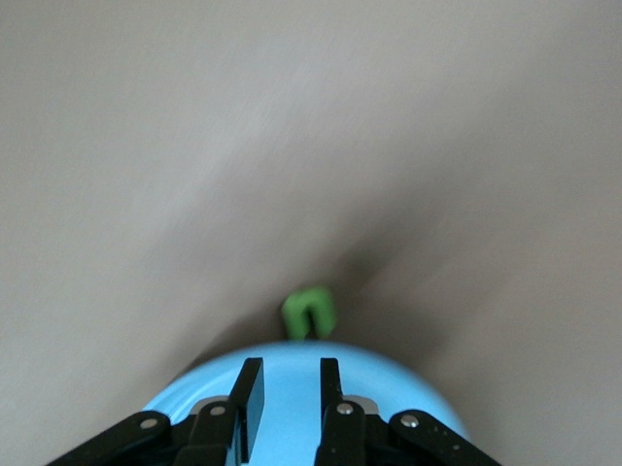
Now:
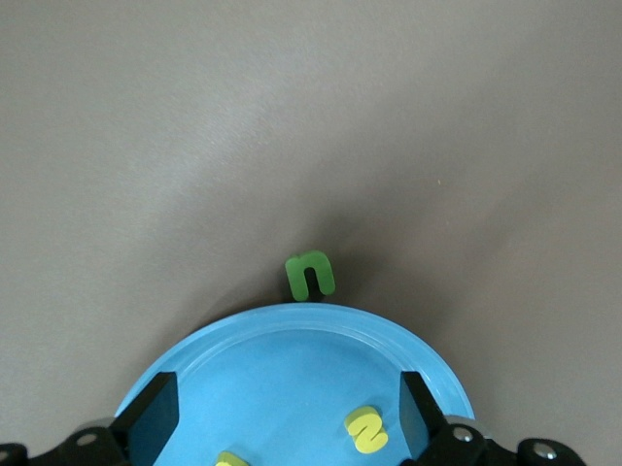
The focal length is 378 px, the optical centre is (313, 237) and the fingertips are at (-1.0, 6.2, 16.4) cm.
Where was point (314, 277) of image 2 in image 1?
[314, 315]
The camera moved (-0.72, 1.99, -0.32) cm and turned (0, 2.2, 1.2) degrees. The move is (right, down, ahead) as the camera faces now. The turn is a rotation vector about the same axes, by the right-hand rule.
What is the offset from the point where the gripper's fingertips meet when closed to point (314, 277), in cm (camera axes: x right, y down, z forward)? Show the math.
In image 1: (314, 315)
Lens distortion: small
Without the rotation = (314, 315) rotated by (0, -2.2, -1.2) degrees = (301, 315)
Shift in y = 315 − 277 = 38 px
Pixels from centre = 315 − 237 = 78 px
Depth = (focal length × move down − pixels from centre × move ahead) ÷ shift = (378 × 1.99 − 78 × (-0.32)) ÷ 38 = (752.22 − (-24.96)) ÷ 38 = 777.18 ÷ 38 = 20.5 cm
Right of the camera = (x − centre x) × depth ÷ focal length = (314 − 313) × 20.5 ÷ 378 = 0.1 cm
Down from the camera = (y − centre y) × depth ÷ focal length = (277 − 237) × 20.5 ÷ 378 = 2.2 cm
Offset = (right, down, depth) − fingertips = (0.1, 2.2, 20.5) − (-1.0, 6.2, 16.4) = (1.1, -4.0, 4.1) cm
Between the fingers? no
